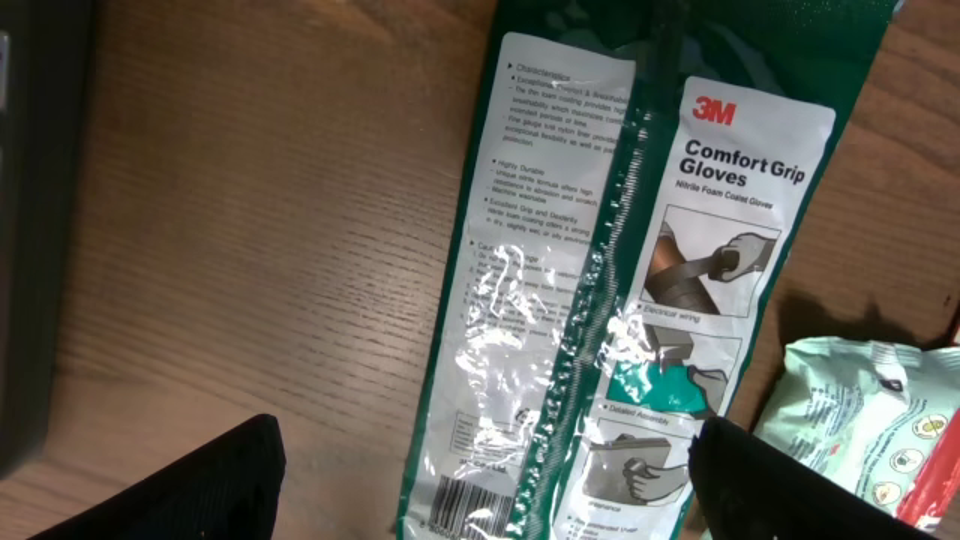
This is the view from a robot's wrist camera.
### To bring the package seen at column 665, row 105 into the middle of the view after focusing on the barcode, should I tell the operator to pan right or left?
right

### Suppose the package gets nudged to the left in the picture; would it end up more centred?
yes

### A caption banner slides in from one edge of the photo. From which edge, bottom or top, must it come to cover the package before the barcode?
top

